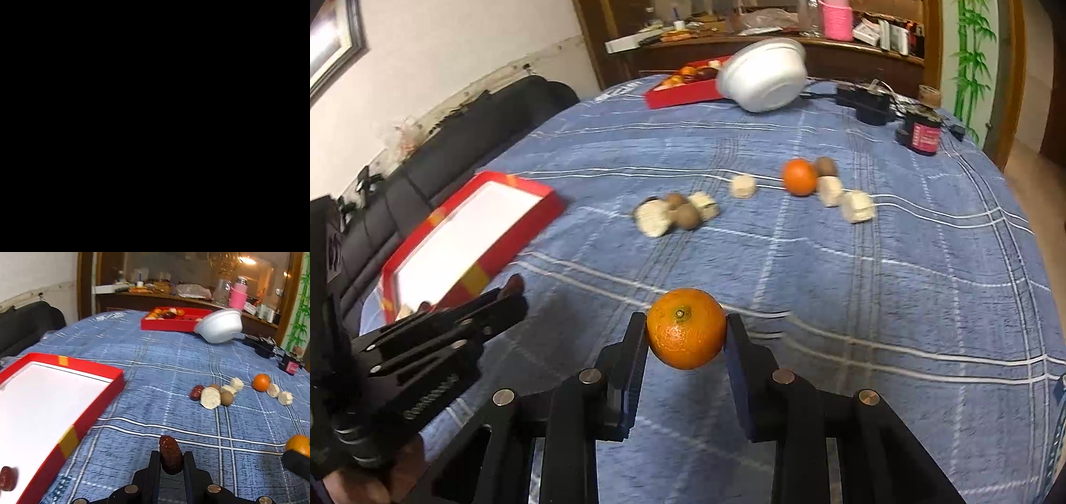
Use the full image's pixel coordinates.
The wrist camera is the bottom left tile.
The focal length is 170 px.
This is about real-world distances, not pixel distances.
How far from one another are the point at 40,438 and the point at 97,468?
0.280 ft

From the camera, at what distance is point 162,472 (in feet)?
0.459

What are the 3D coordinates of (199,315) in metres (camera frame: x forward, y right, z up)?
(0.663, 0.180, 0.272)

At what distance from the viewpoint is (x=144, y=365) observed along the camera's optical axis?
312 millimetres

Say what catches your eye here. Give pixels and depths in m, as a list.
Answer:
- wrinkly red date (171, 454): 0.105 m
- blue plaid tablecloth (167, 357): 0.347 m

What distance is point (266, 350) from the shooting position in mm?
432

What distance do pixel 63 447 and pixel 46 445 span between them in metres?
0.040

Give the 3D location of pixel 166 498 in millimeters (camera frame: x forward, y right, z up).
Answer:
(118, 9, -103)

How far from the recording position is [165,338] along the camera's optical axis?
44.9 centimetres

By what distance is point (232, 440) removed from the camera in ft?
0.582

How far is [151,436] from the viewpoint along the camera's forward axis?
177 millimetres

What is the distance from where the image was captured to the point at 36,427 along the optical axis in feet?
0.559

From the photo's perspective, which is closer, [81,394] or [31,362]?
[81,394]

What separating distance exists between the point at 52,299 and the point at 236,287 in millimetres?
1421

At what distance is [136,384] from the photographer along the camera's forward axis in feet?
0.852

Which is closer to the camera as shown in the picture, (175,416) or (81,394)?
(175,416)

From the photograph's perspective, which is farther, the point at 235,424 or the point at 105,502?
the point at 235,424

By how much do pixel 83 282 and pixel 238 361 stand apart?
139.1cm
